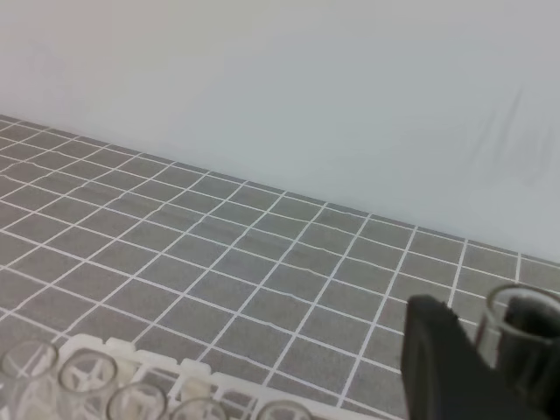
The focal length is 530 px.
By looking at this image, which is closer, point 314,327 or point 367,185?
point 314,327

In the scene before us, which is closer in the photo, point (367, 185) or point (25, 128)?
point (367, 185)

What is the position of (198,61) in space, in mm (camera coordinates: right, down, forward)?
(-75, -169, 553)

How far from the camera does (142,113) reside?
619 millimetres

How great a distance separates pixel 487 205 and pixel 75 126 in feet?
1.606

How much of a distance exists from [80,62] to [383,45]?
0.354 metres

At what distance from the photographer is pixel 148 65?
22.89 inches

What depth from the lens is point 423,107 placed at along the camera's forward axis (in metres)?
0.480

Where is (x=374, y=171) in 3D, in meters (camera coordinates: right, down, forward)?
(0.103, -0.054, 0.535)

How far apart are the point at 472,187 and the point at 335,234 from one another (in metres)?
0.135

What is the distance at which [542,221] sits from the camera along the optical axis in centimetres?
49.6

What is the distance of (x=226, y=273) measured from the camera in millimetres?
450

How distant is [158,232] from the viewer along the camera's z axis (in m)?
0.498

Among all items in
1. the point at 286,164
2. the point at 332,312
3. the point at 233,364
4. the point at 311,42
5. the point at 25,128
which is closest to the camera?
the point at 233,364

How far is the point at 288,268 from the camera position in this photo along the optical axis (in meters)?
0.465

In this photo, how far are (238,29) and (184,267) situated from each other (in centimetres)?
23.7

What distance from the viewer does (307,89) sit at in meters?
0.518
